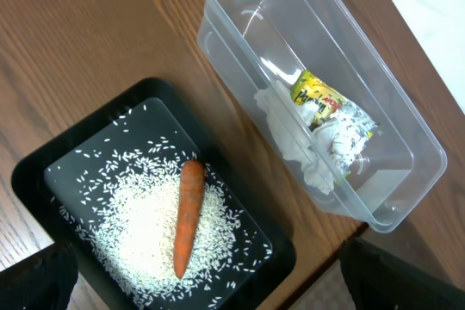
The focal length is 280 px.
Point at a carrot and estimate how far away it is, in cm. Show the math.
Pixel: (192, 176)
Endpoints: (183, 274), (194, 160)
Size in pixels = √((194 − 183)² + (274 − 160)²) = 115 px
True size ≈ 12.7 cm
Depth = focal length × true size / size in pixels = 280 × 12.7 / 115 = 30.9 cm
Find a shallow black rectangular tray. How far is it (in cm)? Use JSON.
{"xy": [31, 189], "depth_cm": 28.7}
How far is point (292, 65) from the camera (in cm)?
38.5
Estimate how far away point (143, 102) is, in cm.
33.1
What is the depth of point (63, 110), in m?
0.313
